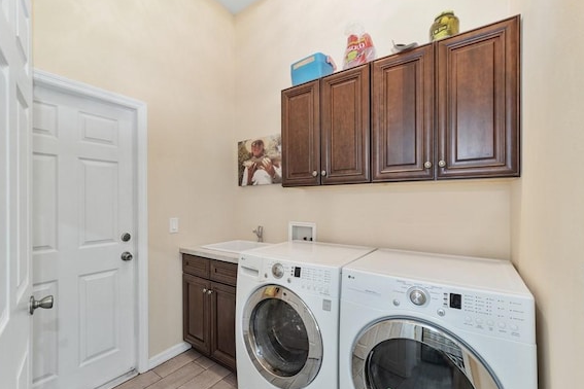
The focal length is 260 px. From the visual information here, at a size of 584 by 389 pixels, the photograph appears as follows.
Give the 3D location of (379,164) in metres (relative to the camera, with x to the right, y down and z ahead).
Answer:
(0.52, -0.18, 1.60)

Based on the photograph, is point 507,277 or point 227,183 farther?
point 227,183

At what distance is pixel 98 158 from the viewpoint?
1.78 metres

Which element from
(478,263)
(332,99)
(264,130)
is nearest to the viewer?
(478,263)

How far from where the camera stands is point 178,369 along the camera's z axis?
77.5 inches

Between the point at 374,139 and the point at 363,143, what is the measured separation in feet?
0.23

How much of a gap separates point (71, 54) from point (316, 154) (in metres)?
1.71

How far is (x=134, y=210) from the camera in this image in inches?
77.2

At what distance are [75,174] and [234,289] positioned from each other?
1.30 metres

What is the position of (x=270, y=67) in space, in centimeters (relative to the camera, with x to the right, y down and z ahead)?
(-21, -121, 254)

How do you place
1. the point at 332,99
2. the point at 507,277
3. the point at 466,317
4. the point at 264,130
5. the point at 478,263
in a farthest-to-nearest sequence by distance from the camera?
the point at 264,130, the point at 332,99, the point at 478,263, the point at 507,277, the point at 466,317

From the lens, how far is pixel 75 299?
1648mm

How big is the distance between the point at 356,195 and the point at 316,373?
120 centimetres

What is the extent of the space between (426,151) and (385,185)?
485 mm

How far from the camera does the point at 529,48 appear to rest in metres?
1.13

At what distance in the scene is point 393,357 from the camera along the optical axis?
3.78 feet

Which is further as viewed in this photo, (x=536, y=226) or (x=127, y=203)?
(x=127, y=203)

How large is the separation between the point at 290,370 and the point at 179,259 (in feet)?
4.31

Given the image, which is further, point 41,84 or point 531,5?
point 41,84

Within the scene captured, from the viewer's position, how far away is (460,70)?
137cm

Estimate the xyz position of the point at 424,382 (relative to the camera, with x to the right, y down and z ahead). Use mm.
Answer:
(546, 777, 1097)

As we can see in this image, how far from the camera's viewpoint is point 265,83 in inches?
101

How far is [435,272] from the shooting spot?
1.23 metres
